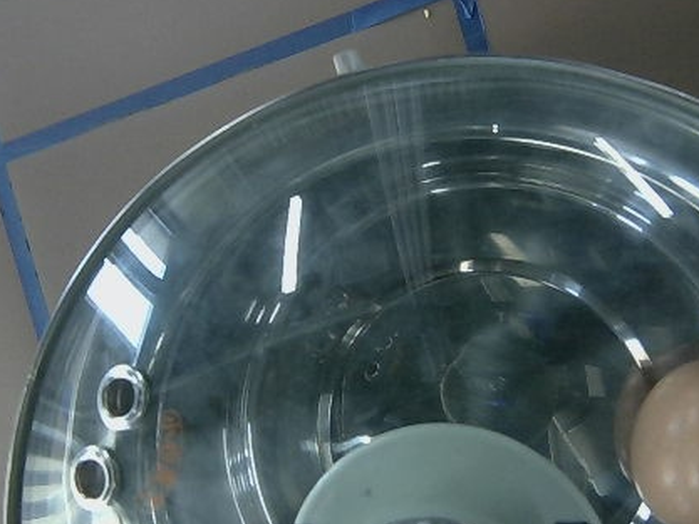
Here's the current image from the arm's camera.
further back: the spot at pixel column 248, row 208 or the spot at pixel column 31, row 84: spot at pixel column 31, row 84
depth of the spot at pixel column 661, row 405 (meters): 0.265
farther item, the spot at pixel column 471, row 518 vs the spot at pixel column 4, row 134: spot at pixel column 4, row 134
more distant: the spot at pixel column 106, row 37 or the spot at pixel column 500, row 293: spot at pixel column 106, row 37
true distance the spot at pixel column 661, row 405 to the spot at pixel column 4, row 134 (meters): 0.330
